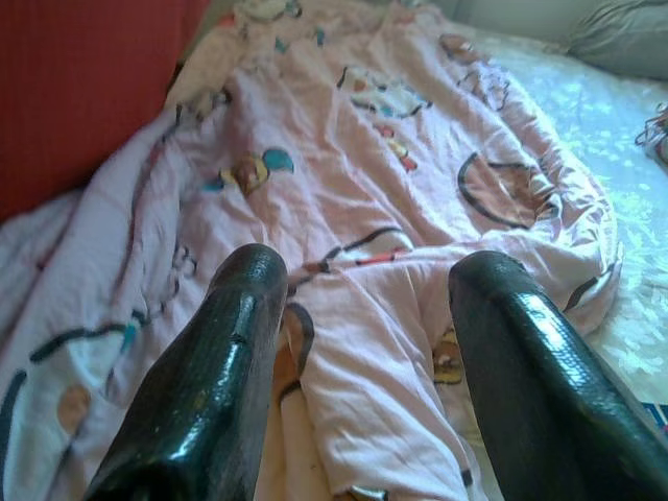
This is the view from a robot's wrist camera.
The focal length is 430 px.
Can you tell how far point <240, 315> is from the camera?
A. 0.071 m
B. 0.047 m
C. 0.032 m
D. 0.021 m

A

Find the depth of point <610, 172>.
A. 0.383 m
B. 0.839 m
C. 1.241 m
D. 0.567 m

B

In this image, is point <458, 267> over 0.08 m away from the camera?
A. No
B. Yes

B

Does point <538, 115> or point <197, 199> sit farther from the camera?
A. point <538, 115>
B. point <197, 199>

A

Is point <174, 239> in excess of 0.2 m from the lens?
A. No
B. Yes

B

